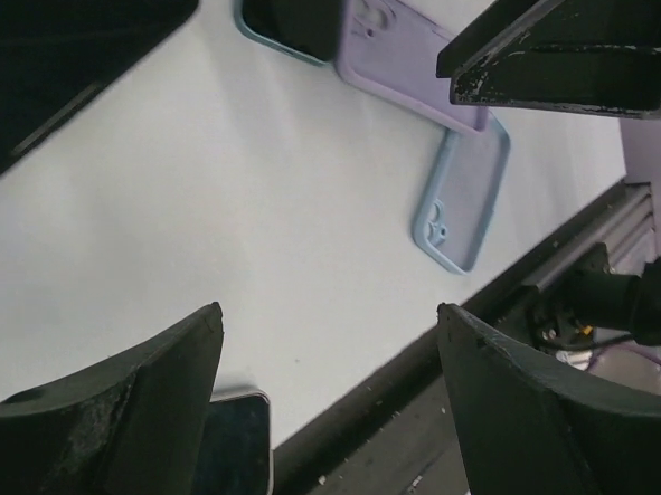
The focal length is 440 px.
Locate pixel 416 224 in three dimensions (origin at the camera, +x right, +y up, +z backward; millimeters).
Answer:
(68, 19, -349)

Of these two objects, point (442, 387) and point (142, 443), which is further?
point (442, 387)

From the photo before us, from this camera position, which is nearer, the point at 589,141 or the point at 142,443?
the point at 142,443

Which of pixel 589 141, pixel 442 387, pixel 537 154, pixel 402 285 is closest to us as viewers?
pixel 402 285

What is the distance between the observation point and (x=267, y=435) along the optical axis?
258mm

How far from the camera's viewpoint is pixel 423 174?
14.01 inches

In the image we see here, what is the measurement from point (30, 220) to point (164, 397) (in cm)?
14.2

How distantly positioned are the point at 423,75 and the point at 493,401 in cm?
30.7

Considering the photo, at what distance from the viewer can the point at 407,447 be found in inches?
13.51

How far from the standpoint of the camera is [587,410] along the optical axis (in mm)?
62

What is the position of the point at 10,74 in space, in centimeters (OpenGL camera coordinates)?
(-13.5, 7.3, -18.6)

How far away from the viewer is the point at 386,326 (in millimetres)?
332

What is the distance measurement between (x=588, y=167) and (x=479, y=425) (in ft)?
1.790

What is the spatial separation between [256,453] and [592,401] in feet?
0.744

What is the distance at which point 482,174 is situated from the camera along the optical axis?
0.405m

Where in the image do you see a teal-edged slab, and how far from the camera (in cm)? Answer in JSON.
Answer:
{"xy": [290, 12], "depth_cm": 26.8}

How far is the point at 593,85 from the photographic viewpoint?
0.569ft

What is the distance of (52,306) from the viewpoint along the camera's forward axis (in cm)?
20.0
